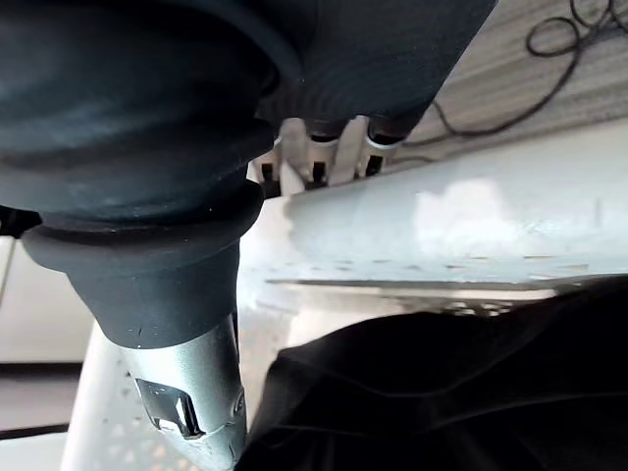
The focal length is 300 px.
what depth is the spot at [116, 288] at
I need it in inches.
2.2 in
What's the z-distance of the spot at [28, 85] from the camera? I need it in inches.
1.3 in
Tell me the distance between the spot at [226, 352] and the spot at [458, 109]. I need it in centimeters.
79.3 cm
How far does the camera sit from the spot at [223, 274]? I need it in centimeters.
6.8 cm
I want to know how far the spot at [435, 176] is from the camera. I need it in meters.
0.097 m
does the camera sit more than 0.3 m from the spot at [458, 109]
yep
